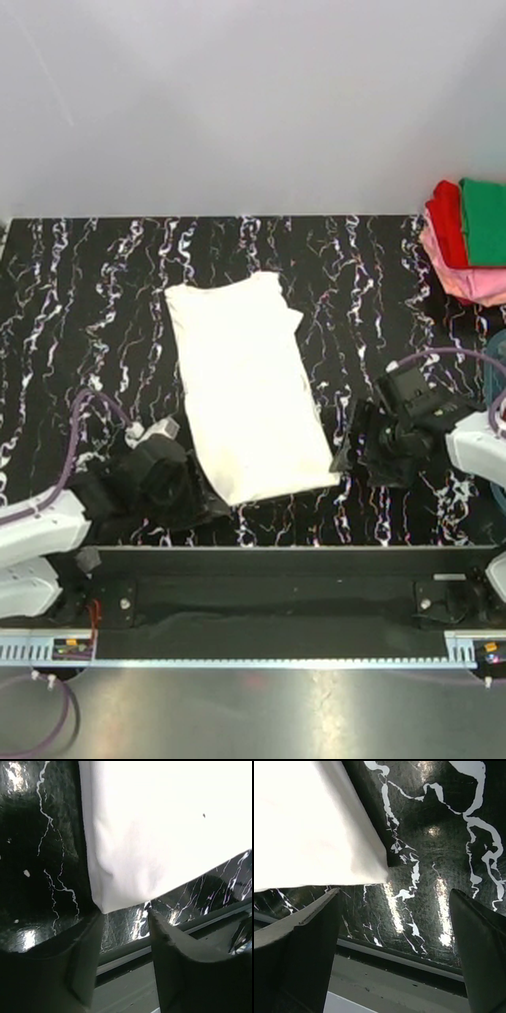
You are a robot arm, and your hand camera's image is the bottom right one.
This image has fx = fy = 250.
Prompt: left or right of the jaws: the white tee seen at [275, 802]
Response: left

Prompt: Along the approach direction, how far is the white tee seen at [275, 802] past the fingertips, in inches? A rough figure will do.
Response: 2

